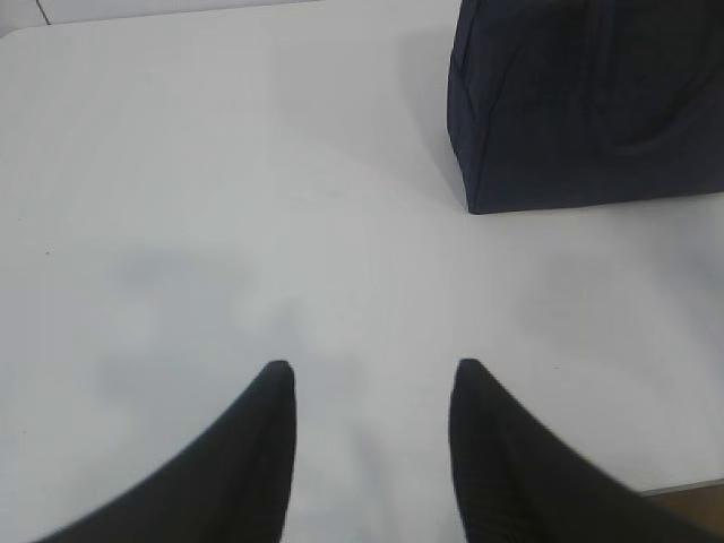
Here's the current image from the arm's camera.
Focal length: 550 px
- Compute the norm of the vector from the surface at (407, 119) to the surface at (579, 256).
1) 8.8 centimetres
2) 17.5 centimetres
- 2
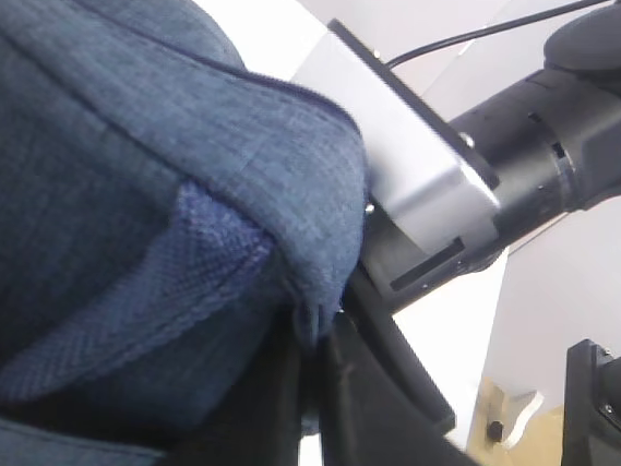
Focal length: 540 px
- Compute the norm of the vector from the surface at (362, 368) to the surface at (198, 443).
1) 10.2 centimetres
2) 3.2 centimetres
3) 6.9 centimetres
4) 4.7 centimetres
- 2
